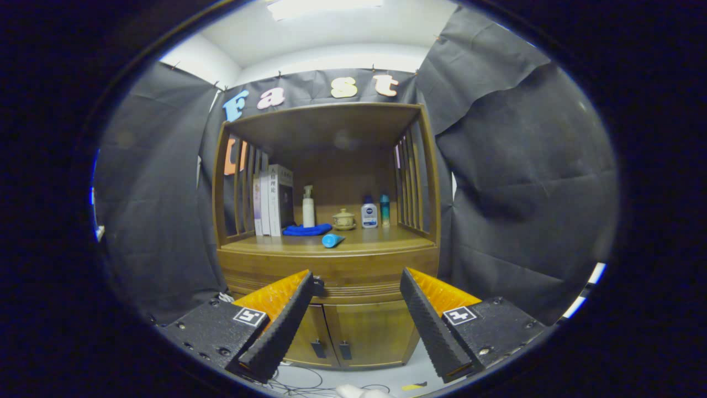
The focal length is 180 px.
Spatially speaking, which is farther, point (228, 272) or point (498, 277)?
point (498, 277)

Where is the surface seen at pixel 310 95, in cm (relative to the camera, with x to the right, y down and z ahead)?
(-37.0, -93.1, 108.9)

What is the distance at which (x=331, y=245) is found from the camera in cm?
38.7

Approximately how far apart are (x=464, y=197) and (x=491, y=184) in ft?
0.869

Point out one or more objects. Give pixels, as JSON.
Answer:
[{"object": "wooden cabinet", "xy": [331, 232]}]

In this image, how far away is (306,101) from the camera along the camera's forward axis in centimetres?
108.1

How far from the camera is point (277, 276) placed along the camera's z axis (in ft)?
1.116

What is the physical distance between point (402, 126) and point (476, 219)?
2.252ft

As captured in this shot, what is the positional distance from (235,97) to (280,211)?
1403 millimetres

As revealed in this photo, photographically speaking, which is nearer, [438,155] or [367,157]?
[367,157]

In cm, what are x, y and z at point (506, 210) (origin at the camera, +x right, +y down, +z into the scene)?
(65.4, 4.5, 58.0)

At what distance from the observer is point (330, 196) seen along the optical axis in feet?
2.314

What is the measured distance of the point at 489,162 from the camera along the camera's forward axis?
649 millimetres

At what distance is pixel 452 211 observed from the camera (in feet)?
3.300

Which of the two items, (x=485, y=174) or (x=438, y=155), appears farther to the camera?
(x=438, y=155)

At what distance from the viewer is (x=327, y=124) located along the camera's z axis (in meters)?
0.479

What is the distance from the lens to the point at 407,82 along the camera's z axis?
1126 mm

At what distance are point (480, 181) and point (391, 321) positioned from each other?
81.2cm
